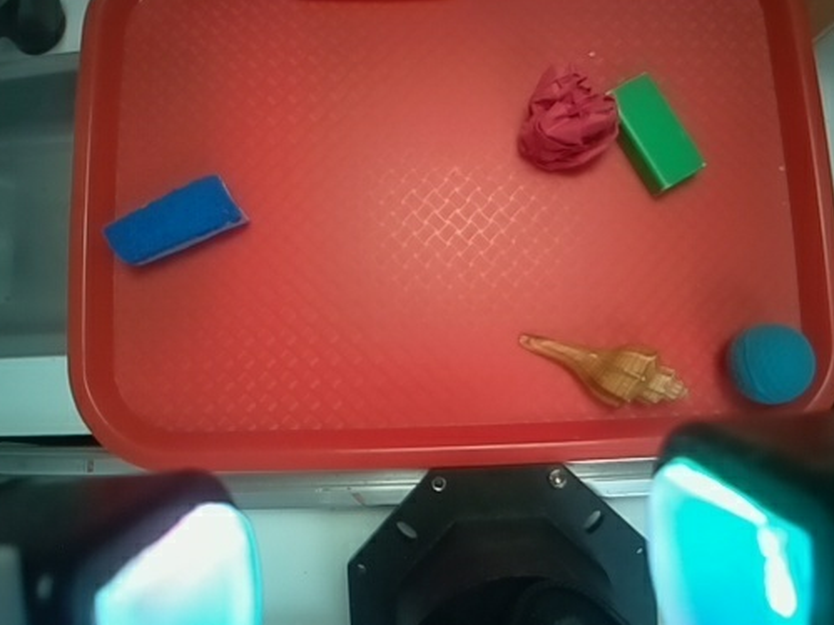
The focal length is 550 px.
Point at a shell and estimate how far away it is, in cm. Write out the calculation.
Location: (614, 371)
Opposite edges: (600, 400), (606, 348)
Span in the image = √((606 − 600)² + (400 − 348)²) = 52 px
True span ≈ 2.6 cm
Depth = focal length × true span / span in the image = 550 × 2.6 / 52 = 27.5 cm
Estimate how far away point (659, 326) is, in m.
0.29
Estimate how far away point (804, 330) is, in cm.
29.3
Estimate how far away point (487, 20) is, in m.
0.30
